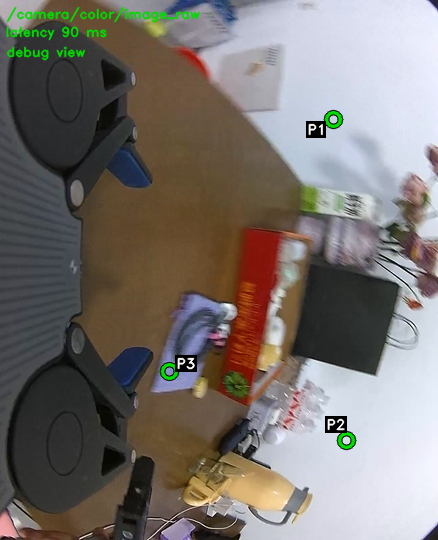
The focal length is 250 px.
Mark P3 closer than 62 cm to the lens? yep
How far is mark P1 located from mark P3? About 90.5 cm apart.
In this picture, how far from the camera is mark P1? It's about 69.9 cm away.
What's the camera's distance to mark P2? 61.7 cm or so.
